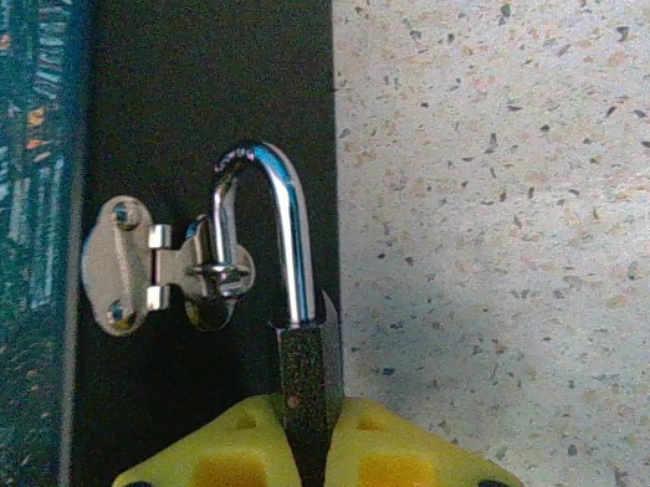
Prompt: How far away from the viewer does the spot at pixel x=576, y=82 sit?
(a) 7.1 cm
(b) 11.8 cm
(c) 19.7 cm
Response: b

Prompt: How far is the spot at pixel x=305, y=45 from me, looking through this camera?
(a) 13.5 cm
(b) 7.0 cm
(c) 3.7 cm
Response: a

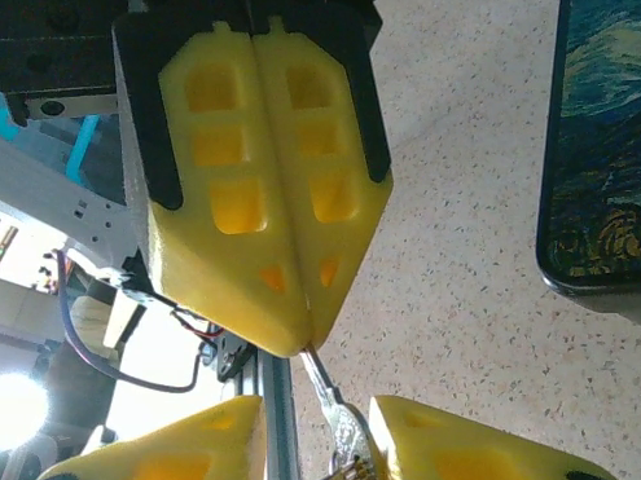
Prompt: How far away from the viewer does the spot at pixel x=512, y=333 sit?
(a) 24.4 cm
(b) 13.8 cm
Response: a

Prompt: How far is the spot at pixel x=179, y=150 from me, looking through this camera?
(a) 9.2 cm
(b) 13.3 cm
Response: a

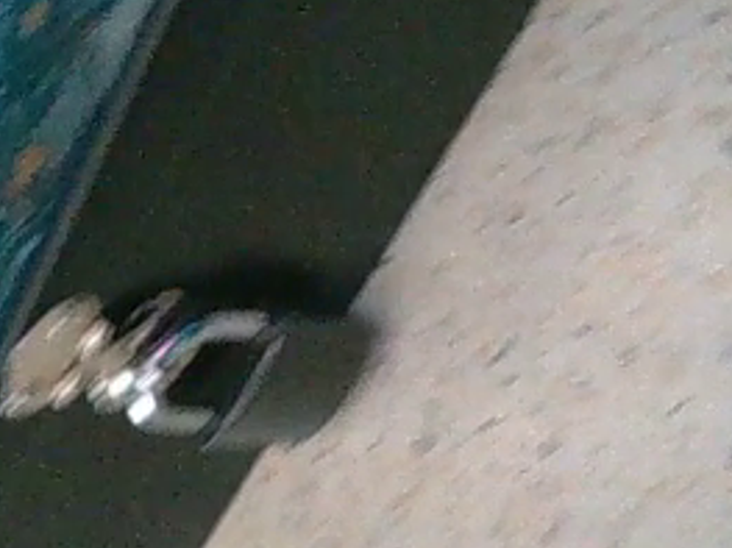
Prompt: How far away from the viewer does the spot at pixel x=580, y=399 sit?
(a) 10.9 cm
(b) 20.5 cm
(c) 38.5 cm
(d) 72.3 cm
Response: b

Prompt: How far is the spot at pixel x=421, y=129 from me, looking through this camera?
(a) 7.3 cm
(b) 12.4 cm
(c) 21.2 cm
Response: c

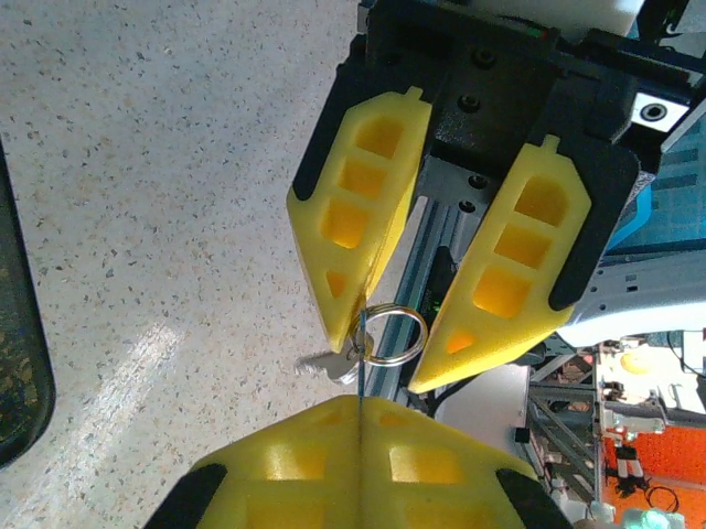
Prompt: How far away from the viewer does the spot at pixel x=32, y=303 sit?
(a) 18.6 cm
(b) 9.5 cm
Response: b

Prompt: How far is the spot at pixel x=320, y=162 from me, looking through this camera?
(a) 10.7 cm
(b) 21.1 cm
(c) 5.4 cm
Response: a

